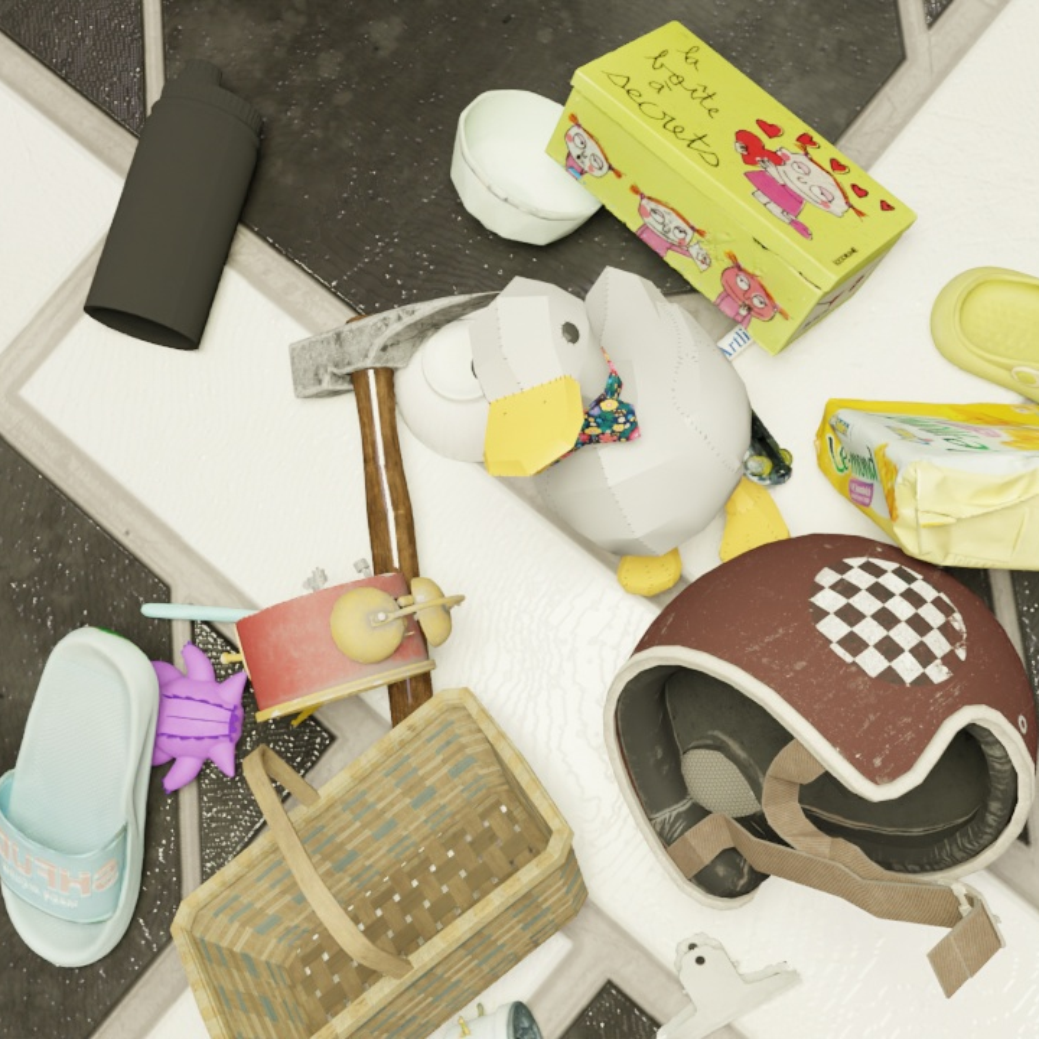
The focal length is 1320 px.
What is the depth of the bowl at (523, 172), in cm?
93.3
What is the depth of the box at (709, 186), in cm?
88.5
